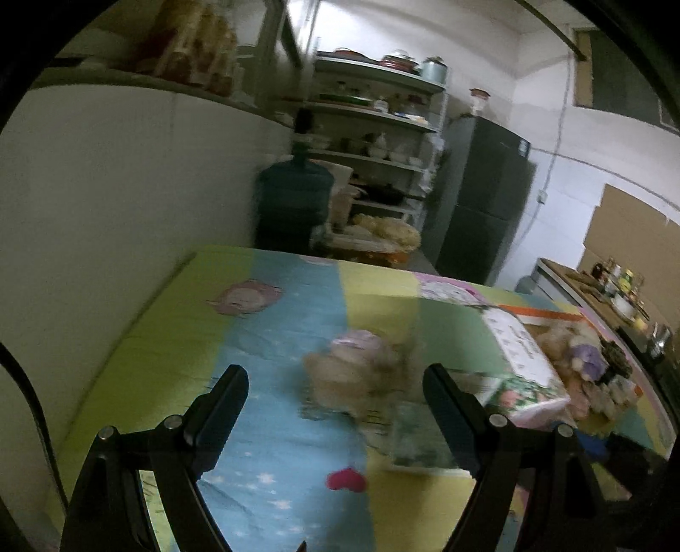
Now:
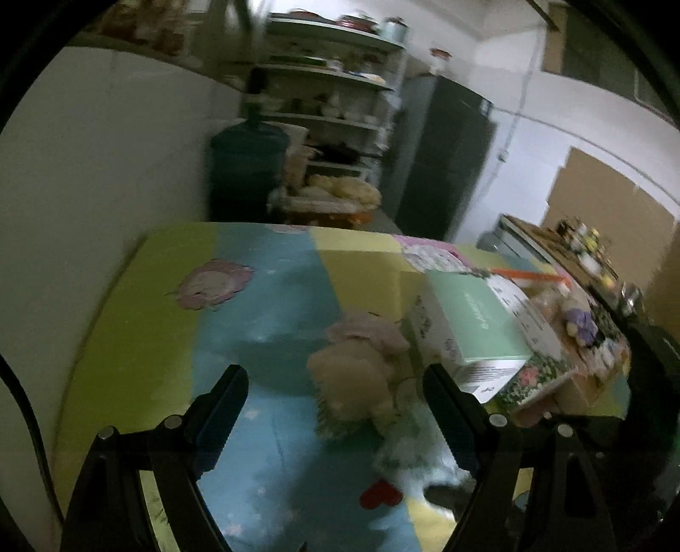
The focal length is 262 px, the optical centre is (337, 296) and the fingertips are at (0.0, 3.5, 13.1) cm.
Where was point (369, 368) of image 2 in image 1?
[361, 378]
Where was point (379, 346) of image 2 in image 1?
[373, 359]
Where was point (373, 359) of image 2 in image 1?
[366, 370]
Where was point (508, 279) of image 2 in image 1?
[509, 313]
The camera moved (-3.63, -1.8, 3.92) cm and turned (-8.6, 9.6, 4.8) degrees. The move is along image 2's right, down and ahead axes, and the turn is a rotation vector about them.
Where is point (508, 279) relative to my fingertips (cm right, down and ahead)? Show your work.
In image 1: (509, 313)
Lens distortion: large, but it mostly cancels out here
Corrected for the turn = (509, 313) rotated by (8.6, -9.6, -4.8) degrees = (452, 262)
Disparity in x = 452 - 508 = -56 px
Pixels from centre = 452 - 337 = 115 px
Depth = (focal length · move right - pixels from centre · move ahead) / disparity = (262 · (-3.63) - 115 · 3.92) / (-56) = (-951.06 - 450.8) / (-56) = -1401.86 / (-56) = 25.0 cm
Right of the camera ≈ 19.3 cm
Down from the camera ≈ -1.9 cm
Offset = (right, down, depth) - fingertips = (19.3, -1.9, 25.0) - (0.0, 3.5, 13.1) = (19.3, -5.4, 11.9) cm
Between the fingers? no
